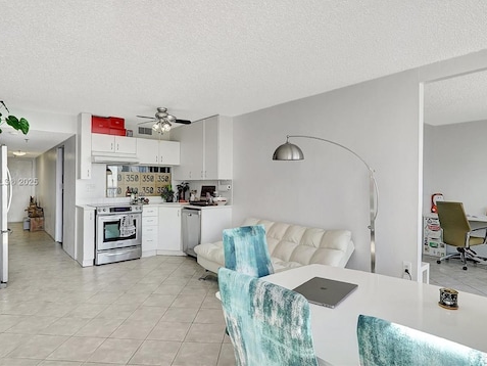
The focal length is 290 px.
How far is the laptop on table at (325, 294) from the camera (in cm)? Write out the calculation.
Edges: (293, 290), (358, 285)
Actual size ≈ 36.9 cm
Size in pixels = √((358 - 293)² + (290 - 285)²) = 65 px
Distance = focal length · actual size / size in pixels = 290 · 36.9 / 65 = 164.6 cm
